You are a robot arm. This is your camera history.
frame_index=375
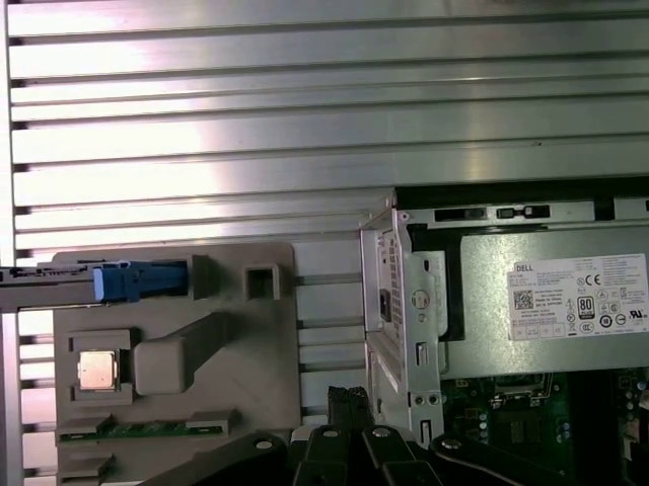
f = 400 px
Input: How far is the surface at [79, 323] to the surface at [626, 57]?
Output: Approximately 56.8 cm
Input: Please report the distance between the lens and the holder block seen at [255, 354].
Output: Approximately 36.0 cm
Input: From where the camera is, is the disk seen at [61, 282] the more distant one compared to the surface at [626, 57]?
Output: No
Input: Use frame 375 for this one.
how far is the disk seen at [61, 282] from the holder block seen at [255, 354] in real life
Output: Approximately 18.5 cm
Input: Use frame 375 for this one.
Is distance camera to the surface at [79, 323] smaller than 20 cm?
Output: No
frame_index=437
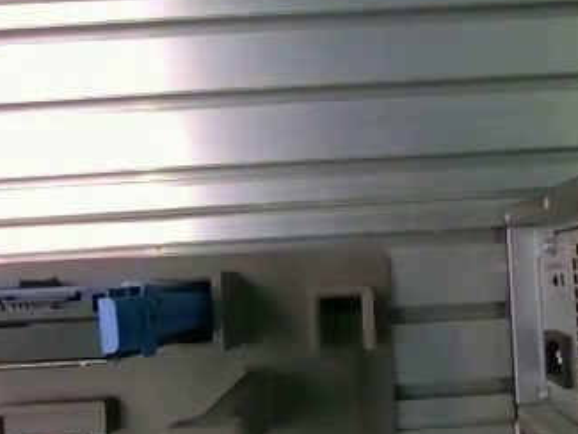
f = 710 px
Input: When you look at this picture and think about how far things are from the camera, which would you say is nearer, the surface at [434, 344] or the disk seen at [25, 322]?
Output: The disk seen at [25, 322]
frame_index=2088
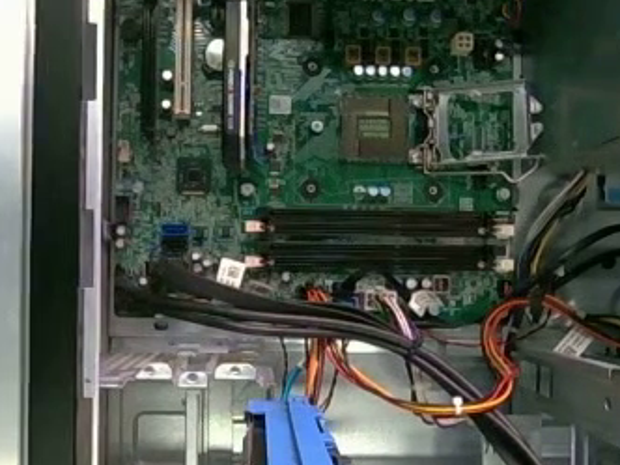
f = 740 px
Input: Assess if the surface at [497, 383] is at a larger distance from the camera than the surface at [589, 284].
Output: No
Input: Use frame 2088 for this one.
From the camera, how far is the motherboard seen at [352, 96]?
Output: Approximately 45.9 cm
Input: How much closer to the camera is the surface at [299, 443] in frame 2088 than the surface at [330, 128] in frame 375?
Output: 20.5 cm
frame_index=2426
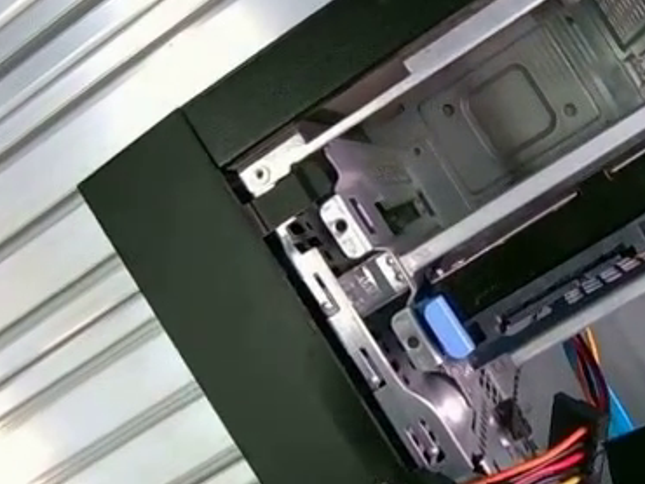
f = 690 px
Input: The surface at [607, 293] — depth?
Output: Approximately 17.8 cm
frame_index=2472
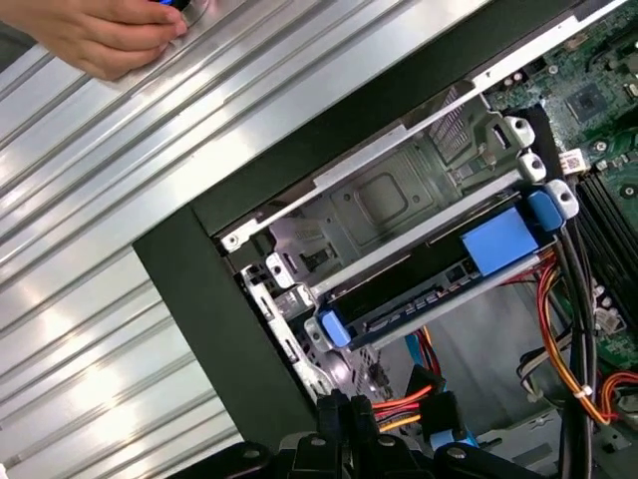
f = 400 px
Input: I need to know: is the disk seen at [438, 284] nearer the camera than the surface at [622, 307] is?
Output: Yes
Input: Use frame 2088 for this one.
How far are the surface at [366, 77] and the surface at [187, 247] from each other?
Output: Approximately 15.0 cm
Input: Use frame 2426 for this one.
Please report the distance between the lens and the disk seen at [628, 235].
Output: Approximately 17.1 cm
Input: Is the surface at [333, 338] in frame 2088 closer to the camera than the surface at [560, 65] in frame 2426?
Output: No
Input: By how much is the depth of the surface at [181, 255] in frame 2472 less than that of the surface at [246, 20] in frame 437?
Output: 20.4 cm
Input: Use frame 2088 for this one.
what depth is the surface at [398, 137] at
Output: Approximately 45.8 cm
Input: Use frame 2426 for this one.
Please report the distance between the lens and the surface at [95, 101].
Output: Approximately 37.5 cm
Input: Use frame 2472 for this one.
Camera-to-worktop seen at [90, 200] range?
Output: Approximately 37.9 cm
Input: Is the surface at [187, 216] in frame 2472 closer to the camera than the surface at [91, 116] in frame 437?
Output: Yes
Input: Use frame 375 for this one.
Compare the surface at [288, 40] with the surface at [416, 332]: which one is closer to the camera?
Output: The surface at [416, 332]
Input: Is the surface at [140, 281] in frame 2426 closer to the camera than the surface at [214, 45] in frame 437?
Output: Yes
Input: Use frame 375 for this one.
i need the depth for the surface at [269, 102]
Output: Approximately 37.4 cm
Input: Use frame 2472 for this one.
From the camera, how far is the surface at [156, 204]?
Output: Approximately 36.9 cm
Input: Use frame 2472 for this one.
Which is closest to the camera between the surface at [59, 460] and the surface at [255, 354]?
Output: The surface at [255, 354]
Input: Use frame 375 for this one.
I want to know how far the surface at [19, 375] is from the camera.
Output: Approximately 36.1 cm
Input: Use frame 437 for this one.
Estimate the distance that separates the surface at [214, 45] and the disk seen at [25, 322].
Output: Approximately 20.8 cm
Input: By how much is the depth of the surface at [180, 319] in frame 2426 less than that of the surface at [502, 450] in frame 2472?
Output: 9.1 cm
